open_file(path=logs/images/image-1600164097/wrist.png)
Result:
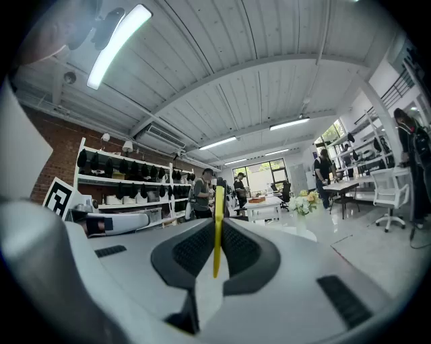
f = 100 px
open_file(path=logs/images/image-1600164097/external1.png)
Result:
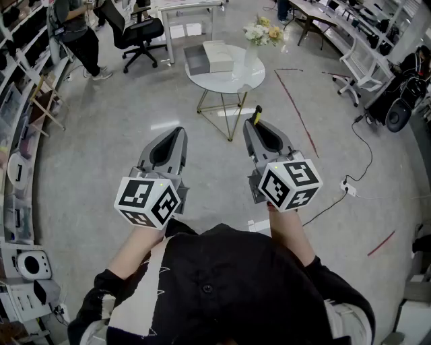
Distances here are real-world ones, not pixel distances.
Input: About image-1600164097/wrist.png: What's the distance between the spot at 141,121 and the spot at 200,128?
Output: 156 cm.
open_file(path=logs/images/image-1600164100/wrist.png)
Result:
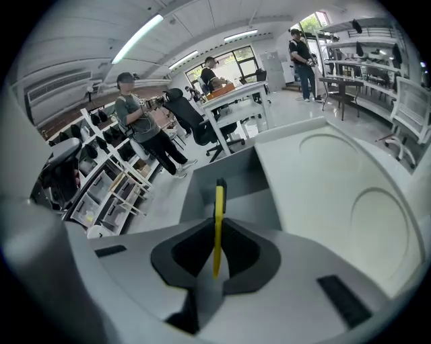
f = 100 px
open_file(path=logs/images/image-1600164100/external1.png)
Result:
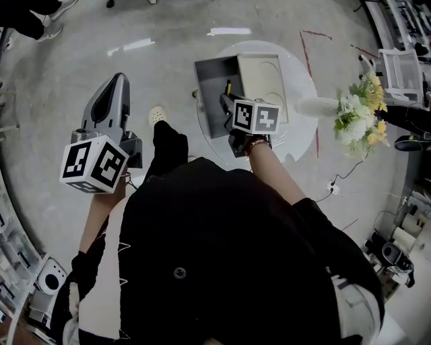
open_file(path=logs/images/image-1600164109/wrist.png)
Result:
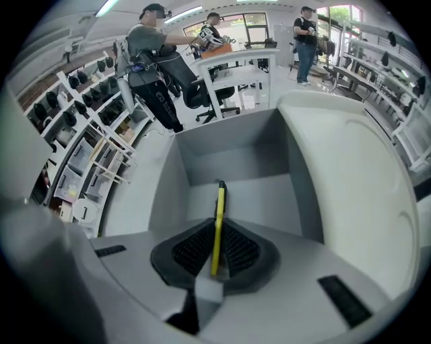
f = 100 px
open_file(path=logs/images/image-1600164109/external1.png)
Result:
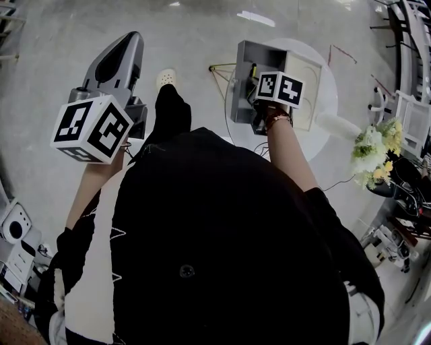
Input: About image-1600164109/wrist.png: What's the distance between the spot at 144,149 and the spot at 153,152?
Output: 35 cm.
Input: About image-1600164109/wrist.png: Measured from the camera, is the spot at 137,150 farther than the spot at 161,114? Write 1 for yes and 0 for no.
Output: 1
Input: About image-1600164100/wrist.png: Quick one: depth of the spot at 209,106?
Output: 78 cm.
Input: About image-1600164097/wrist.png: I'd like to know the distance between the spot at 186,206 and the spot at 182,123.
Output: 226 cm.
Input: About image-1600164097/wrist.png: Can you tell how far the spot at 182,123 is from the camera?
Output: 239 cm.
